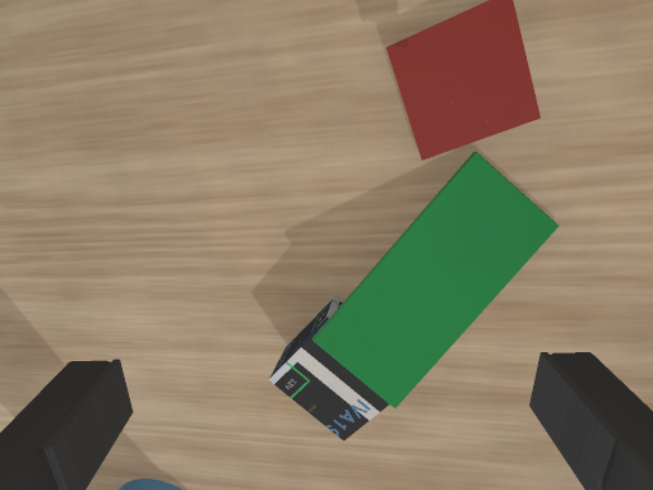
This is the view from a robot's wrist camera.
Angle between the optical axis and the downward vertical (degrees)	22
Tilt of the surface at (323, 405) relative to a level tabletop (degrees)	0
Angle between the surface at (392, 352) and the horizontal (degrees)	18
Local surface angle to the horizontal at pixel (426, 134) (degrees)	0
